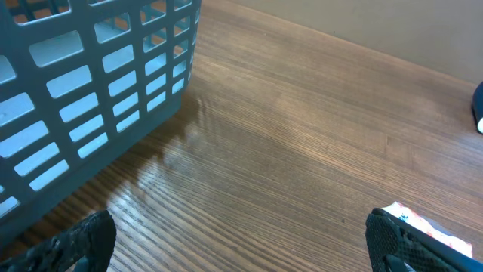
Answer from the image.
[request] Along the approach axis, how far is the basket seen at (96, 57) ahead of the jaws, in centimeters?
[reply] The axial distance from the jaws to the basket seen at (96, 57) is 8.9 centimetres.
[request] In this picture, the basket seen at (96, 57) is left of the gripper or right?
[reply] To line up with the basket seen at (96, 57), the gripper must shift left.
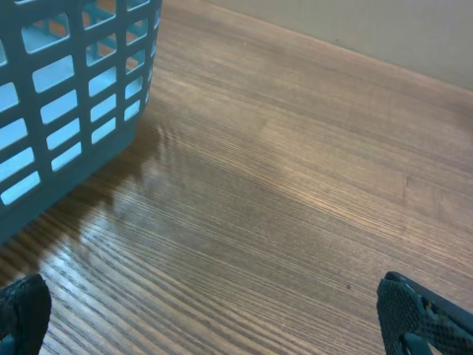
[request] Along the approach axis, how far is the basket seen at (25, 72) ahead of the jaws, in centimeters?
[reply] The axial distance from the jaws to the basket seen at (25, 72) is 8.8 centimetres.
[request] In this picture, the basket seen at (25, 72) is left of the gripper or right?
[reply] To line up with the basket seen at (25, 72), the gripper must shift left.
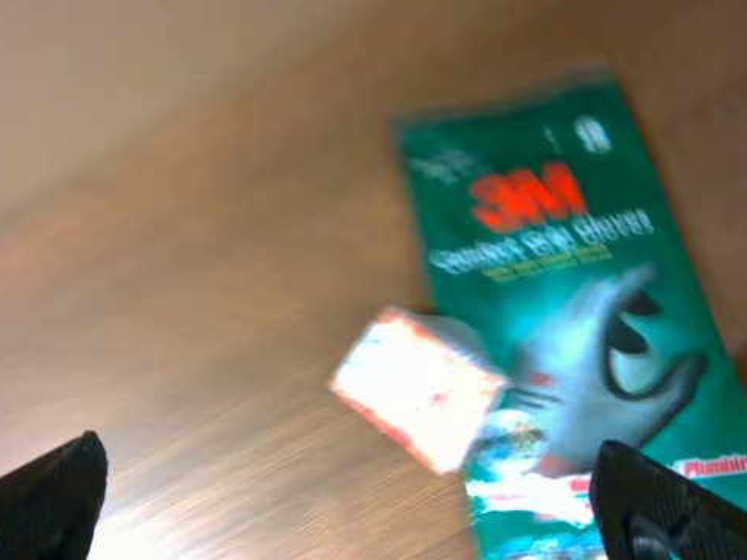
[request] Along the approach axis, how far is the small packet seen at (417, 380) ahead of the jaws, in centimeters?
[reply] The axial distance from the jaws to the small packet seen at (417, 380) is 15.3 centimetres.
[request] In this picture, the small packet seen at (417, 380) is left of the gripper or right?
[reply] To line up with the small packet seen at (417, 380), the gripper must shift right.
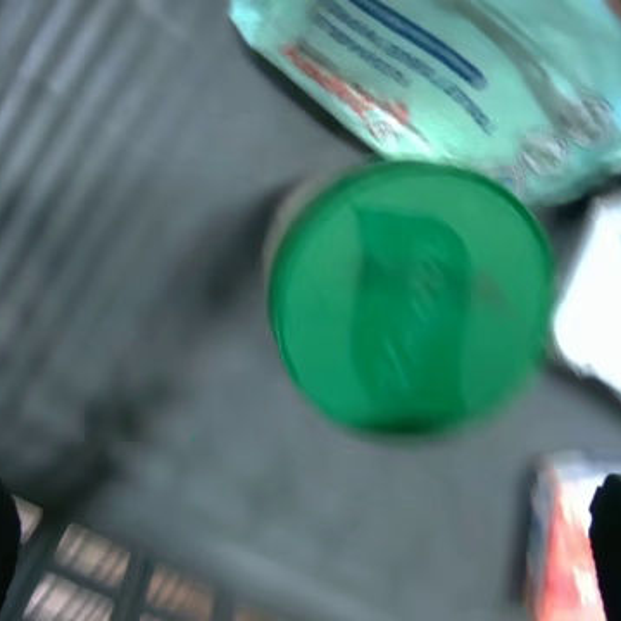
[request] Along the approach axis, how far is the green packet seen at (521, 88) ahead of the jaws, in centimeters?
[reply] The axial distance from the jaws to the green packet seen at (521, 88) is 9.4 centimetres.
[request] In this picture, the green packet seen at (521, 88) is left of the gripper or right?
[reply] To line up with the green packet seen at (521, 88), the gripper must shift right.
